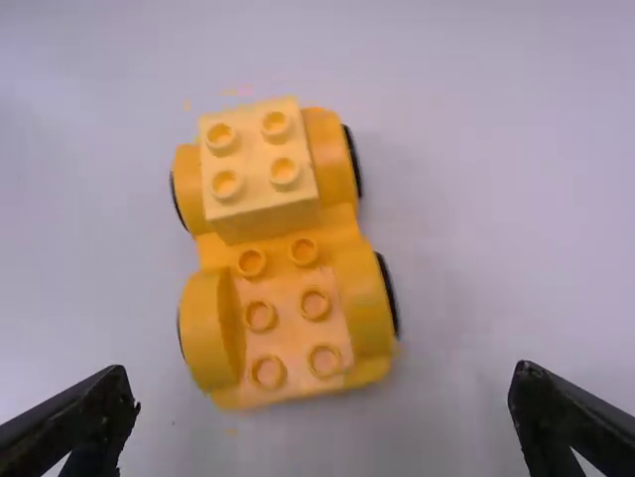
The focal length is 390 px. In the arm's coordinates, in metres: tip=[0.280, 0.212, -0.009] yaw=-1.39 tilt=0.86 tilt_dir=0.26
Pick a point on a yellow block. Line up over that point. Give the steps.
Yellow block: pixel (260, 167)
Where the gripper would land: (325, 387)
Gap right in the image ≈ -0.015 m
Gap up in the image ≈ 0.057 m
Image right, in the arm's axes = (cos(yaw), sin(yaw)) = (cos(-1.39), sin(-1.39)) = (0.180, -0.984)
Image up, in the arm's axes = (-sin(yaw), cos(yaw)) = (0.984, 0.180)
Move = gap right × image right + gap up × image up = -0.015 × (0.180, -0.984) + 0.057 × (0.984, 0.180) = (0.053, 0.025) m
Target = tip + move = (0.280, 0.212) + (0.053, 0.025) = (0.333, 0.237) m
Length of the move = √(0.053² + 0.025²) = 0.059 m
Lined up before the move (within 0.02 m)? 0.059 ≥ 0.02, so no
